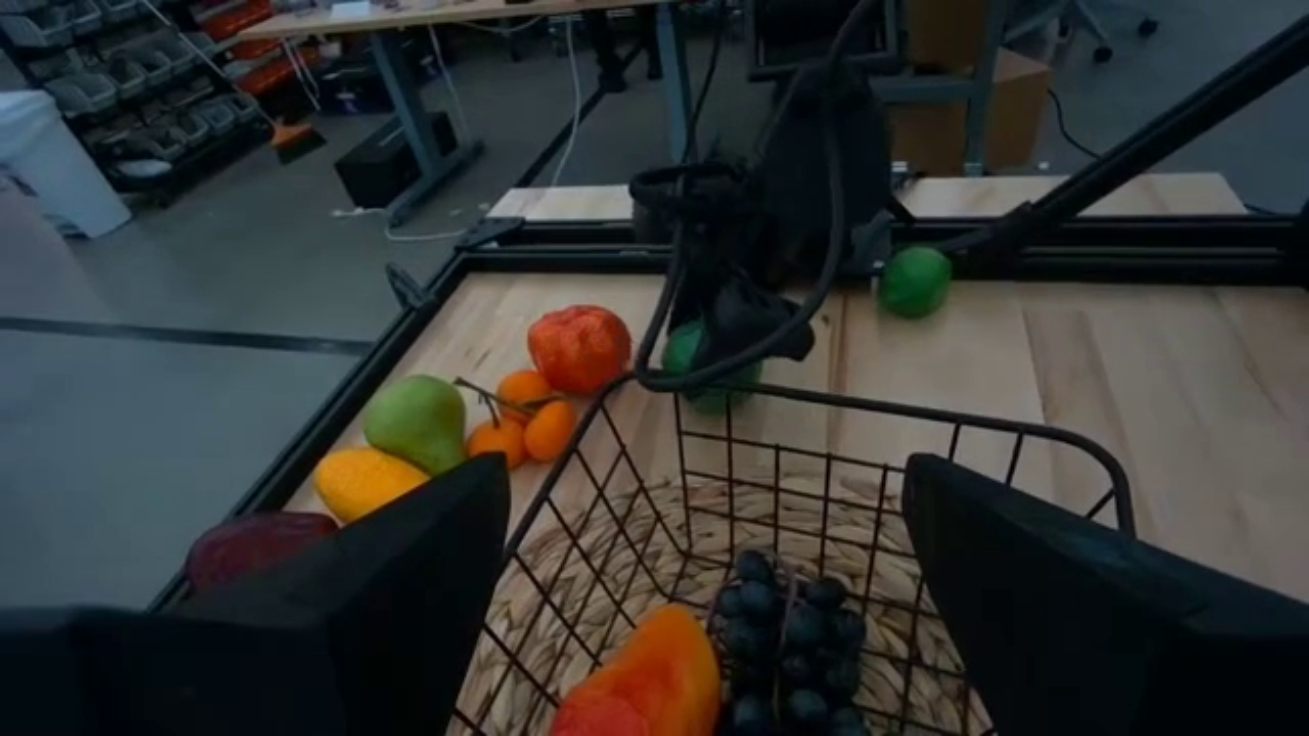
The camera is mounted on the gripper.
> How much jaw opening does the green fruit seen at (416,407) require?
0.066m
